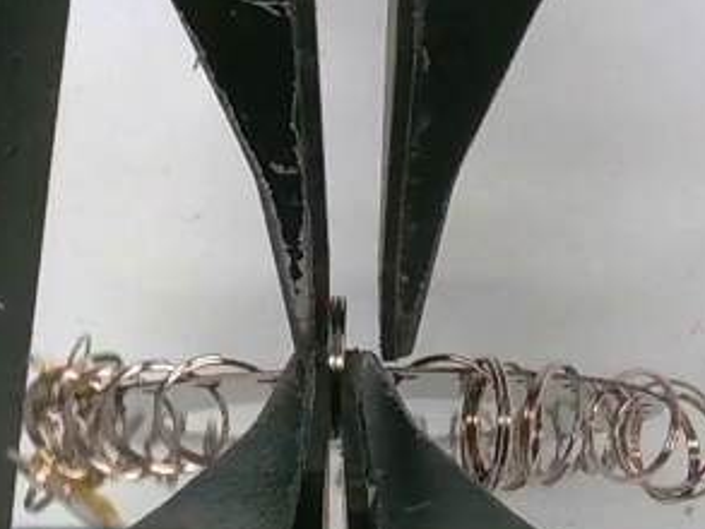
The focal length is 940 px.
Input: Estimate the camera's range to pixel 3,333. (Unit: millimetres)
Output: 348 mm
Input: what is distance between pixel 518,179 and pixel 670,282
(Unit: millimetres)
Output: 74 mm
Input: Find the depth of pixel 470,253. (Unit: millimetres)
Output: 373 mm
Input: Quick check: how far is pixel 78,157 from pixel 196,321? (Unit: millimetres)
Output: 80 mm
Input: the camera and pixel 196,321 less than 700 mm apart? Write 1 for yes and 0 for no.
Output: 1
